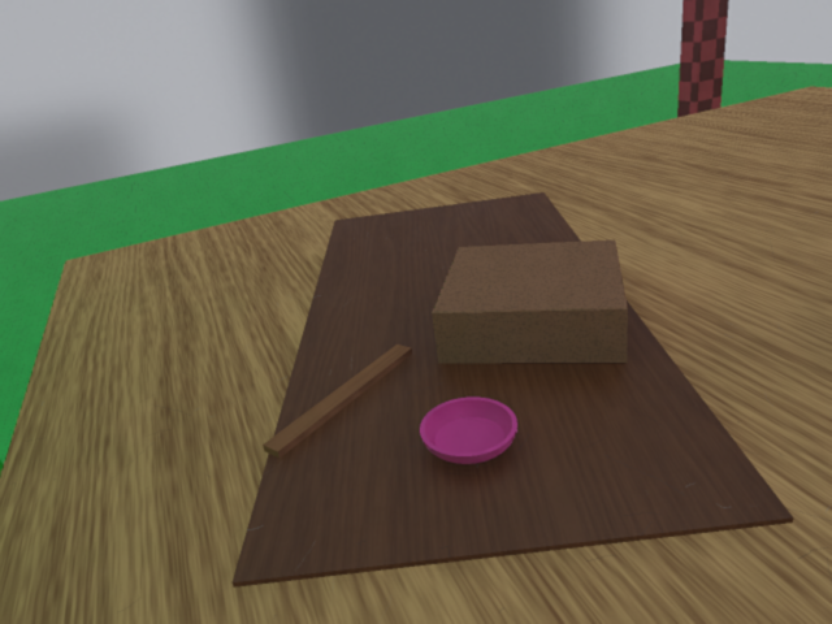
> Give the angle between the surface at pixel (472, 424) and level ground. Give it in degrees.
0
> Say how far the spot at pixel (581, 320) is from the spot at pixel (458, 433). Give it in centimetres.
10.6
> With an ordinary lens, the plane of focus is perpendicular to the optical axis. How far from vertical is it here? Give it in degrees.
26
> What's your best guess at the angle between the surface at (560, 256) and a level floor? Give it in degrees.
0
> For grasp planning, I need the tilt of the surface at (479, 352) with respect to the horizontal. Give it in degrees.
90
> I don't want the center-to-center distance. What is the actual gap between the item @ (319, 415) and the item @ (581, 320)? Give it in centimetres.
2.1
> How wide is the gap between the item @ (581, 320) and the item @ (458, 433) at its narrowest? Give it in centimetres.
5.5
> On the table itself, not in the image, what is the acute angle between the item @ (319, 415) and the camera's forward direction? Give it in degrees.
40
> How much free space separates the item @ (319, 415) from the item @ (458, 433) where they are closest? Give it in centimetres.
6.2
